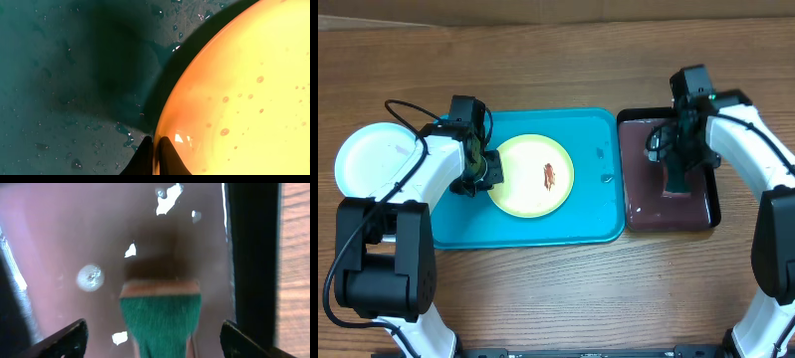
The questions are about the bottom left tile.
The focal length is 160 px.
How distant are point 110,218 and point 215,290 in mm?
98

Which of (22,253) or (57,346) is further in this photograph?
(22,253)

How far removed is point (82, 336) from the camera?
0.290 feet

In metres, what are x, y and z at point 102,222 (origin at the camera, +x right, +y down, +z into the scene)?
(-0.037, -0.034, 0.115)

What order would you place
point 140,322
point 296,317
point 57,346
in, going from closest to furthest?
point 57,346 → point 140,322 → point 296,317

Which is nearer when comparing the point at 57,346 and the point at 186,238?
the point at 57,346

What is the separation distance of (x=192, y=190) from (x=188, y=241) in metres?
0.04

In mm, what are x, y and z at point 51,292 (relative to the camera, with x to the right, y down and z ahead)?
(-84, 19, 128)

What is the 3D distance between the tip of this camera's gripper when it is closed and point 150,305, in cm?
1.4

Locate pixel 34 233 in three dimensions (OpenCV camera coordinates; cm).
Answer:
(-9.0, -2.7, 11.7)

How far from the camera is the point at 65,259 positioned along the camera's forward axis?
122 millimetres

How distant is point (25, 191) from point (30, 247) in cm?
3.9

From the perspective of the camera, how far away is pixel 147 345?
110 millimetres

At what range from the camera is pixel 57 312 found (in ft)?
0.43

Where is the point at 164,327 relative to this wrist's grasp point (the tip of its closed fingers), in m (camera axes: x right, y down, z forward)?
(0.008, 0.003, 0.007)

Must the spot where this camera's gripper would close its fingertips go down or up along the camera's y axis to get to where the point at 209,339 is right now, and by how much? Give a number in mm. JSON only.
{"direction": "down", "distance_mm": 26}

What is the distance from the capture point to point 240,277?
11.5cm

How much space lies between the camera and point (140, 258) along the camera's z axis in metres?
0.12

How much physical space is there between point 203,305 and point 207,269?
0.03 metres

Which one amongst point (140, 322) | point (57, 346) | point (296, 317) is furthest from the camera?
point (296, 317)

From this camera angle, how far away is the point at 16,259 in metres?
0.12

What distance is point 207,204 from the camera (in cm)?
11.0

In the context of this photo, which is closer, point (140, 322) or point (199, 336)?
point (140, 322)

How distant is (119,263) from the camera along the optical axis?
12.2 cm

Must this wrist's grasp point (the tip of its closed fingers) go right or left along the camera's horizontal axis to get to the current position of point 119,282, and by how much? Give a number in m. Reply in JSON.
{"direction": "left", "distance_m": 0.027}

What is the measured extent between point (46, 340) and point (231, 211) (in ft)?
0.43

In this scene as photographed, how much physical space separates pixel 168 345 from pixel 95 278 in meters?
0.07
